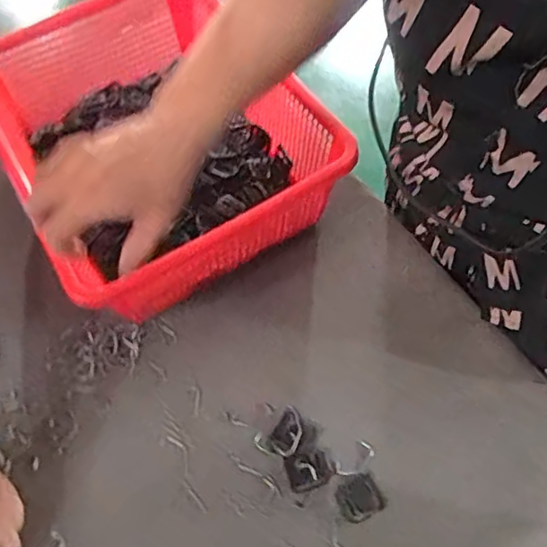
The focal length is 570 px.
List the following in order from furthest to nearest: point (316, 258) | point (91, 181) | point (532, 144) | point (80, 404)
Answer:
point (316, 258)
point (80, 404)
point (91, 181)
point (532, 144)

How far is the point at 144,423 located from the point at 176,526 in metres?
0.09

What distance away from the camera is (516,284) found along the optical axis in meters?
0.46

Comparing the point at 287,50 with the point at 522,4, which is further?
the point at 287,50

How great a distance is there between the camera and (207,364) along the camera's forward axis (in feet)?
1.69

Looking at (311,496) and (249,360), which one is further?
(249,360)

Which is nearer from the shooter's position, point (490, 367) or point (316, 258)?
point (490, 367)

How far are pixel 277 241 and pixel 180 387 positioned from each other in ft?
0.56

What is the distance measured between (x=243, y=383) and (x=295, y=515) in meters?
0.12

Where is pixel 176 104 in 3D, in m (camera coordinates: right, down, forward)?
(-0.066, -0.115, 0.388)

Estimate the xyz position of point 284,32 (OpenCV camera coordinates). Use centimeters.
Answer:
(0.8, -16.7, 39.4)

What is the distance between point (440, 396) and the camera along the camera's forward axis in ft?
1.68

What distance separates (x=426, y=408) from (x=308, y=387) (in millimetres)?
106

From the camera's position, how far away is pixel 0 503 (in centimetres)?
43.0

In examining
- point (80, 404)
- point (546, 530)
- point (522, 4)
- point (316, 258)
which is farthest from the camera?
point (316, 258)

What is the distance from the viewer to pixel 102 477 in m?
0.48

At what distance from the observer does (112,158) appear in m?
0.38

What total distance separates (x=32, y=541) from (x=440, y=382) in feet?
1.21

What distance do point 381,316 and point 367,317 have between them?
14 mm

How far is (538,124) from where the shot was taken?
0.880 ft

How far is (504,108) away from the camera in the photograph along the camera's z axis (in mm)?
276

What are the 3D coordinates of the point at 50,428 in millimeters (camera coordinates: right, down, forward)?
(-196, 136, 499)

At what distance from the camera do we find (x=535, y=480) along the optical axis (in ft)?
1.51
